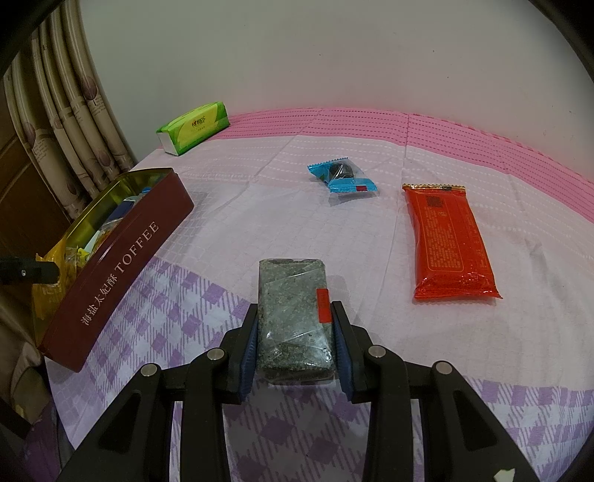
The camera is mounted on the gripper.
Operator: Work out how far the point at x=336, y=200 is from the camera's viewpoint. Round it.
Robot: 19 cm
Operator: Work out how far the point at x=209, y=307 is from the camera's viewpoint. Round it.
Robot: 14 cm
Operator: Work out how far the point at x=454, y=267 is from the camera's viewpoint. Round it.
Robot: 11 cm
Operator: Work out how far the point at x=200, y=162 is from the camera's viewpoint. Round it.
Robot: 32 cm
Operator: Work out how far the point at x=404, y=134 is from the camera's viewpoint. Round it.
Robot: 27 cm
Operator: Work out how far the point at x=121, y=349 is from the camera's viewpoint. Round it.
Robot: 13 cm
